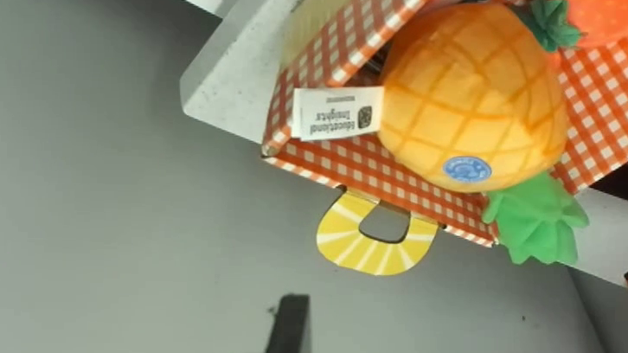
Is it the handle at (355, 251) or the paper at (336, 112) that's farther from the camera?
handle
Does the paper at (336, 112) measure wider than 42 mm across? Answer yes or no.
No
